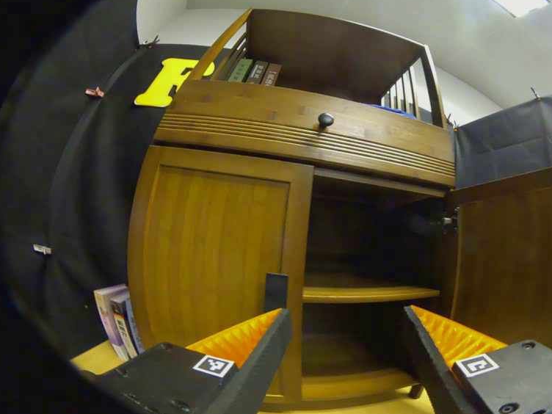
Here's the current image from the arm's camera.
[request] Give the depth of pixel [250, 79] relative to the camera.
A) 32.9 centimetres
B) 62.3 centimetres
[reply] B) 62.3 centimetres
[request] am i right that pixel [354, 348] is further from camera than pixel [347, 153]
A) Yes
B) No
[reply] A) Yes
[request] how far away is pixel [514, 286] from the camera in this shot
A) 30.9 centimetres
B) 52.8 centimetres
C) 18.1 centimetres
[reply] C) 18.1 centimetres
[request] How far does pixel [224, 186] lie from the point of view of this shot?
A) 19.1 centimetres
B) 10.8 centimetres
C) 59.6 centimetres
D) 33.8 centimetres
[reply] D) 33.8 centimetres
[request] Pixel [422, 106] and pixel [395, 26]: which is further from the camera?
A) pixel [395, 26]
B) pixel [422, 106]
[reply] A) pixel [395, 26]
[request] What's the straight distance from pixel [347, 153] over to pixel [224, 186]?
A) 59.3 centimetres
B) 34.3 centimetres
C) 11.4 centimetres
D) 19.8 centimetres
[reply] D) 19.8 centimetres
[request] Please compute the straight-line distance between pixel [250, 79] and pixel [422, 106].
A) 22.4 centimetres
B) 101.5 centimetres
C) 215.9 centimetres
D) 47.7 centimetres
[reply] B) 101.5 centimetres
